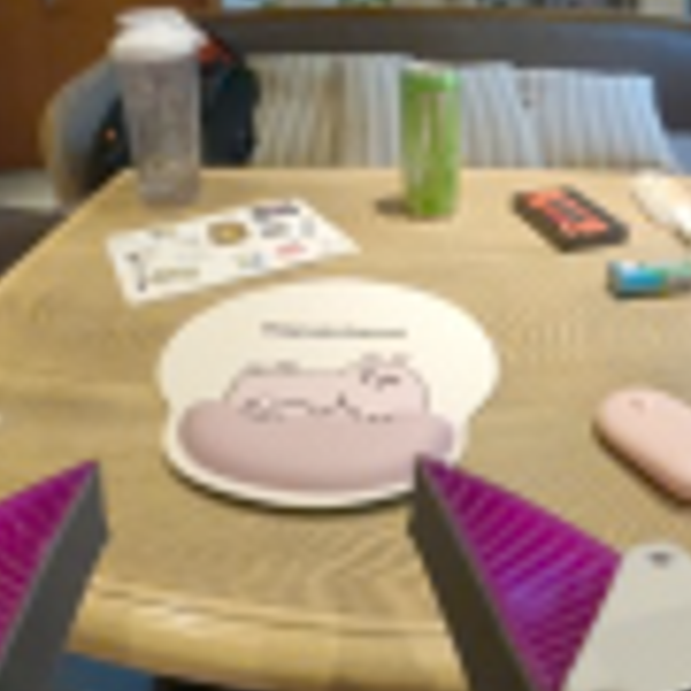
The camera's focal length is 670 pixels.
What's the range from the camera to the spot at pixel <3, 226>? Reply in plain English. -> 34.4 in from the camera.
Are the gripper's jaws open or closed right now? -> The gripper's jaws are open.
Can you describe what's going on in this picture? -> A gripper with purple-lined jaws is reaching over a light wooden table. On the table are a mouse pad with a pink cartoon animal, a sheet of small printed pictures, a clear bottle with a white lid, a green can and a few other small items. Behind the table is a dark seat with striped cushions.
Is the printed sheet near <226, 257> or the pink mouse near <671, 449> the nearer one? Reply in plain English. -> I'd say the pink mouse.
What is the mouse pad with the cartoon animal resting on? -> It is resting on the wooden table.
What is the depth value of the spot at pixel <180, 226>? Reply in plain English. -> Looks like 26.6 in.
